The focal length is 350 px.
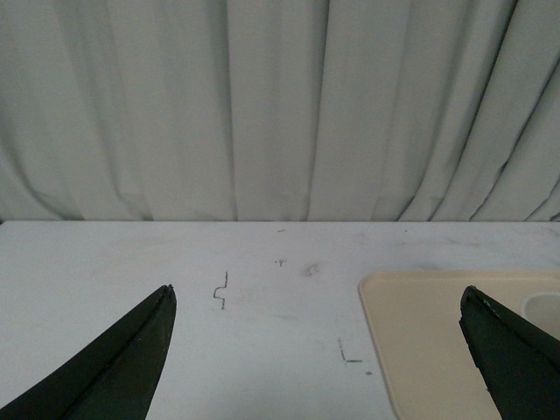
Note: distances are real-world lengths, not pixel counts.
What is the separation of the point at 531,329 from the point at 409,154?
47.9 cm

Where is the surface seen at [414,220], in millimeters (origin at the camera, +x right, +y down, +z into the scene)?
(236, 10, 612)

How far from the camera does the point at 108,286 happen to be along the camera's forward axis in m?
0.463

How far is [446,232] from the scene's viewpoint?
1.938ft

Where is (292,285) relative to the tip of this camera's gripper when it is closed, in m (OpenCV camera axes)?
(0.009, 0.074, 0.369)

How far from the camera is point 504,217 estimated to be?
0.613 metres

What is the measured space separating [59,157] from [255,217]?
0.308 meters

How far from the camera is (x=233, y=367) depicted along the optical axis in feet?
1.194

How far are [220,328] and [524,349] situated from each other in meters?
0.367

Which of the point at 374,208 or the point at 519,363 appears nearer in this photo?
the point at 519,363

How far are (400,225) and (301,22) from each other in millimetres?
365

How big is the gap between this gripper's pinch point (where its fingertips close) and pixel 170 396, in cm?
30.2

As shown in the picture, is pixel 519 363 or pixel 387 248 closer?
pixel 519 363

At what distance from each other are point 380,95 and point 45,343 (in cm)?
49.8

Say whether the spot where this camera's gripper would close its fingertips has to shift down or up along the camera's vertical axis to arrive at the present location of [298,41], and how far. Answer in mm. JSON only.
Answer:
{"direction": "up", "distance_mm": 228}

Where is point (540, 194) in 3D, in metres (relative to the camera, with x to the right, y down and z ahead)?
(0.435, -0.034, 0.577)

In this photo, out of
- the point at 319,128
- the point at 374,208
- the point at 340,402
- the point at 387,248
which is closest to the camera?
the point at 340,402

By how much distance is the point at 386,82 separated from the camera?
0.445 metres

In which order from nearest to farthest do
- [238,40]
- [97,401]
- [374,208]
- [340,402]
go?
[97,401]
[340,402]
[238,40]
[374,208]

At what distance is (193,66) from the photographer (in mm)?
435

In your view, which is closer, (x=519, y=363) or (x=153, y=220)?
(x=519, y=363)

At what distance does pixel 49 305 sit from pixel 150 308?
1.449ft

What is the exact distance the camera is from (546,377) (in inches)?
2.81

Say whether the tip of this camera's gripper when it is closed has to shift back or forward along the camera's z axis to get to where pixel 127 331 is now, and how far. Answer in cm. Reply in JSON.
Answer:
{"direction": "back", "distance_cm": 2.3}

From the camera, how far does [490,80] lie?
1.506 feet

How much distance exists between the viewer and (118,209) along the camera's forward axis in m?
0.576

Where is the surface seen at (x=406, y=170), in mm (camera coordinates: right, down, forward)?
(197, -70, 541)
